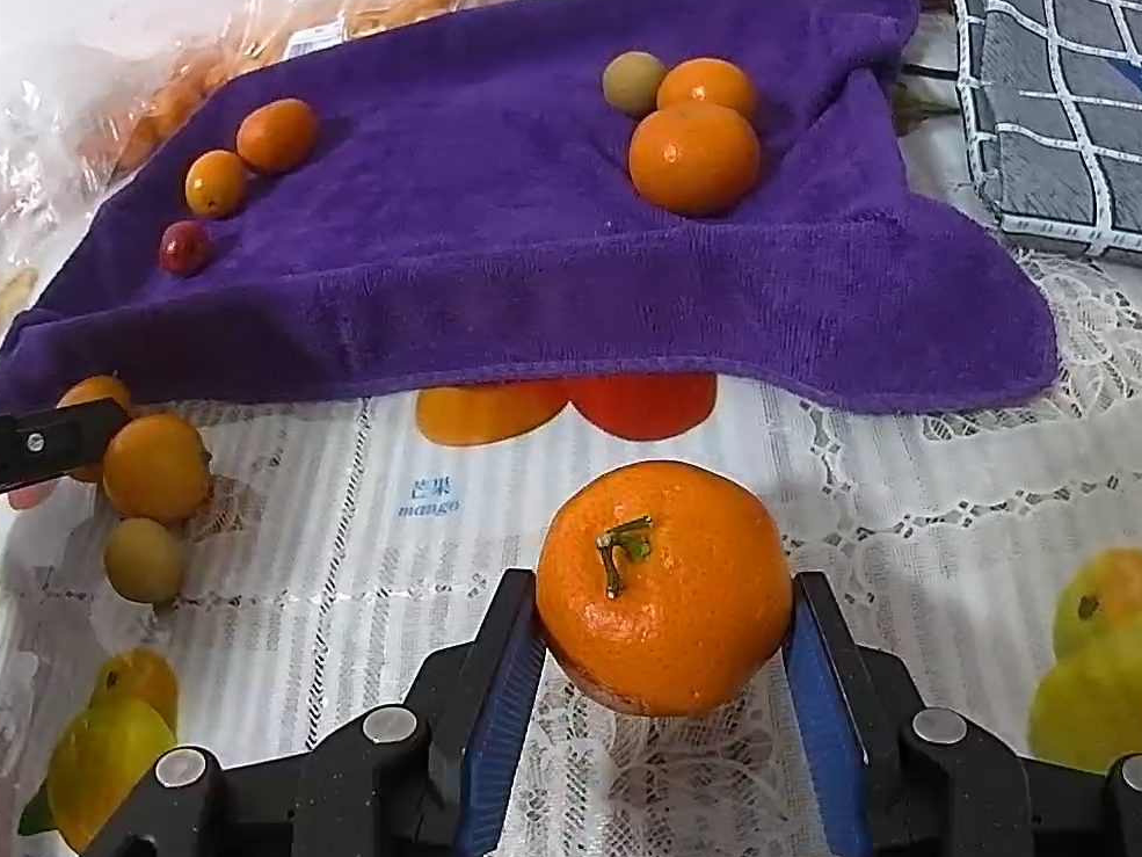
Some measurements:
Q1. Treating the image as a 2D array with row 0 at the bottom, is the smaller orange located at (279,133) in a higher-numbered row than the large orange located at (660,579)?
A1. yes

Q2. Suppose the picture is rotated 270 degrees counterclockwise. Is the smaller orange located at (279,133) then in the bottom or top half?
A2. top

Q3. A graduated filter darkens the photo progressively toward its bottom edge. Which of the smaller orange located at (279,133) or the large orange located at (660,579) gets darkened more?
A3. the large orange

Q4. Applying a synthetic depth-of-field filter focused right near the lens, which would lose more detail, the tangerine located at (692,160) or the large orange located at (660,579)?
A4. the tangerine

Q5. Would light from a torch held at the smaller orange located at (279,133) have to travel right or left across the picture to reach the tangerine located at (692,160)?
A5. right

